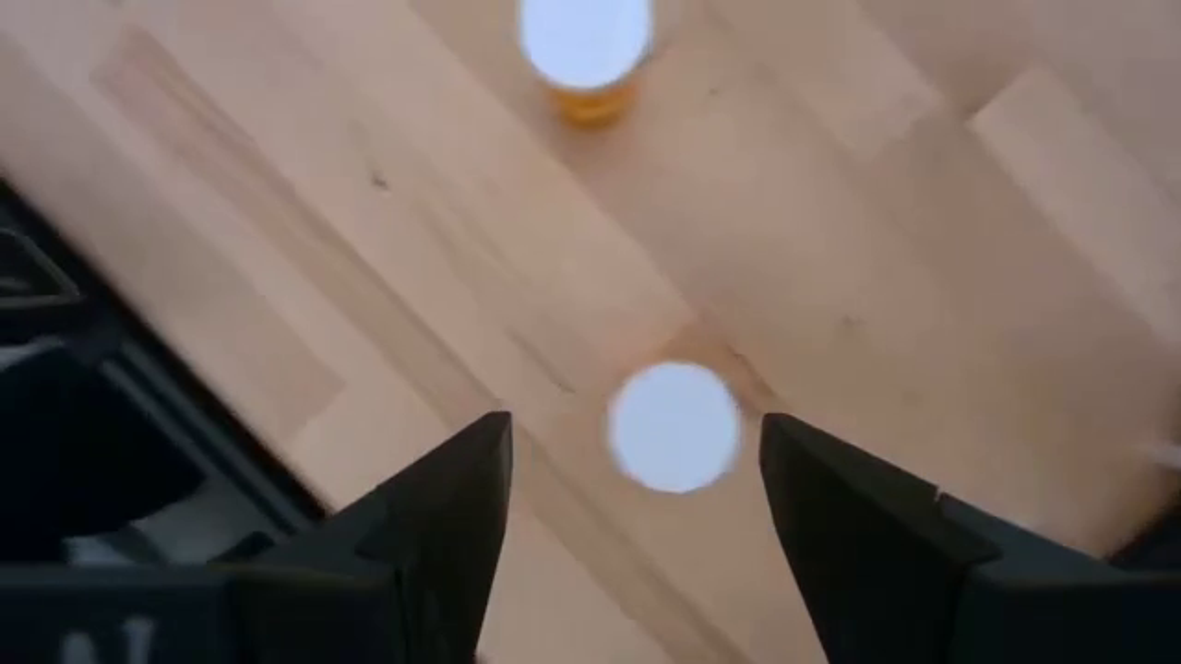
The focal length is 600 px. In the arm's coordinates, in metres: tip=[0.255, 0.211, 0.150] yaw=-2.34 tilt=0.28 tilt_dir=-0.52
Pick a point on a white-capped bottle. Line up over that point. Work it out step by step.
White-capped bottle: pixel (674, 428)
Where the gripper would land: (639, 344)
Gap right in the image ≈ 0.012 m
Gap up in the image ≈ -0.022 m
Image right, in the arm's axes = (cos(yaw), sin(yaw)) = (cos(-2.34), sin(-2.34)) = (-0.696, -0.718)
Image up, in the arm's axes = (-sin(yaw), cos(yaw)) = (0.718, -0.696)
Move = gap right × image right + gap up × image up = 0.012 × (-0.696, -0.718) + (-0.022) × (0.718, -0.696) = (-0.024, 0.007) m
Target = tip + move = (0.255, 0.211) + (-0.024, 0.007) = (0.231, 0.218) m
Length of the move = √((-0.024)² + 0.007²) = 0.025 m
Lined up already (within 0.02 m)? 0.025 ≥ 0.02, so no
